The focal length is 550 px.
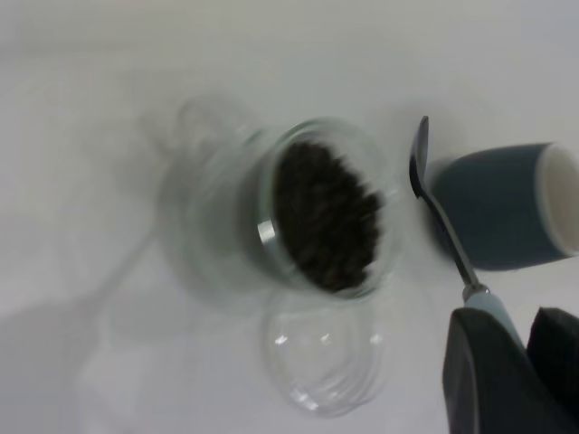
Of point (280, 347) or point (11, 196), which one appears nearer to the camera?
point (11, 196)

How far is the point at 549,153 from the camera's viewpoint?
14.74 inches

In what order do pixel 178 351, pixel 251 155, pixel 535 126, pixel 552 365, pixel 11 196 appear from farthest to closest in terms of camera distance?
pixel 535 126 → pixel 251 155 → pixel 178 351 → pixel 11 196 → pixel 552 365

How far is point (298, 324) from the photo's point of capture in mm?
336

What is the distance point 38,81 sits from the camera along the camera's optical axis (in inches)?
10.27

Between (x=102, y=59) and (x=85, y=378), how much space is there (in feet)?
0.513

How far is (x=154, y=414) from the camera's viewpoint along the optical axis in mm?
271

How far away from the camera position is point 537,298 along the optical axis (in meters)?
0.522

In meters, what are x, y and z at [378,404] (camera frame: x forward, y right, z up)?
(0.372, 0.055, -0.121)

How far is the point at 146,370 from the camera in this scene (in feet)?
0.892

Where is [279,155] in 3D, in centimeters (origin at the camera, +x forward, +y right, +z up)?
(25.0, -0.7, 3.1)

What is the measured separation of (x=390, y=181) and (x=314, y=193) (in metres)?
0.163

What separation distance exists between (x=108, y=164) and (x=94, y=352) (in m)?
0.091

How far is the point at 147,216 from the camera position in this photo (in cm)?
28.5

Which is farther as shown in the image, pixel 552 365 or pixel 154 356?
pixel 154 356

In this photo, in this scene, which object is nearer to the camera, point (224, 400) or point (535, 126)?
point (224, 400)

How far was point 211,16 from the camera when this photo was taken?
1.084 feet

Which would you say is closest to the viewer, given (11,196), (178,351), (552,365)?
(552,365)

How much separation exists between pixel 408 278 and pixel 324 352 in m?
0.101

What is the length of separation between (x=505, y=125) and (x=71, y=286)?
42.6 cm

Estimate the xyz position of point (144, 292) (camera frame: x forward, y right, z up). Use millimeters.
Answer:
(277, -75, -34)

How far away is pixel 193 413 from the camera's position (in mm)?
284
